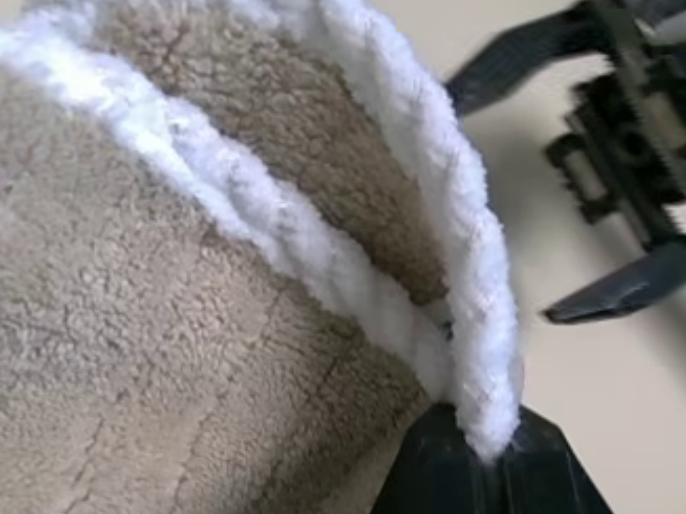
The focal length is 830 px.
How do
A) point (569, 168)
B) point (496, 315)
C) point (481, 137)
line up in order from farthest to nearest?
point (481, 137), point (569, 168), point (496, 315)

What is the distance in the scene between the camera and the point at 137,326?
16.1cm

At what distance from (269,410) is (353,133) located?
0.058m

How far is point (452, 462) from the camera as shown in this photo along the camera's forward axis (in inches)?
5.17

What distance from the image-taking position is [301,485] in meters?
0.169

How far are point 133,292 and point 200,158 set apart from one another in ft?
0.094

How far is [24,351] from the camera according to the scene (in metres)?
0.156

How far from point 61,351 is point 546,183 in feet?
1.051

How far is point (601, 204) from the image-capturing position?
0.297 metres

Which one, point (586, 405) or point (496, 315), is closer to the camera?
point (496, 315)

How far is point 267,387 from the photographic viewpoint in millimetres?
166

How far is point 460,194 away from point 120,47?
0.072m

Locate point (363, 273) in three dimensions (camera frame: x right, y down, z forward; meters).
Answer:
(0.004, 0.004, 0.169)

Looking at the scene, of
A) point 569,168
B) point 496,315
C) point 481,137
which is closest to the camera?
point 496,315

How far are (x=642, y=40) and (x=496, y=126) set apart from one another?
160 mm

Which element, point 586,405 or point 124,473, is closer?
point 124,473

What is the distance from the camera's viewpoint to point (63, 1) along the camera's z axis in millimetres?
168

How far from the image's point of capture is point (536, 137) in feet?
1.481

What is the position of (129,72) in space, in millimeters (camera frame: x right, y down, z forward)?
(-40, -34, 164)

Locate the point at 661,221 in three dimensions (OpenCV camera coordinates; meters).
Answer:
(0.109, -0.012, 0.280)

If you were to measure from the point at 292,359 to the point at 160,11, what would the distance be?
72 mm

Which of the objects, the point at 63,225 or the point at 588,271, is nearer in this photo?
the point at 63,225

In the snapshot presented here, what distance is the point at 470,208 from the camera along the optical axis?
0.151 m
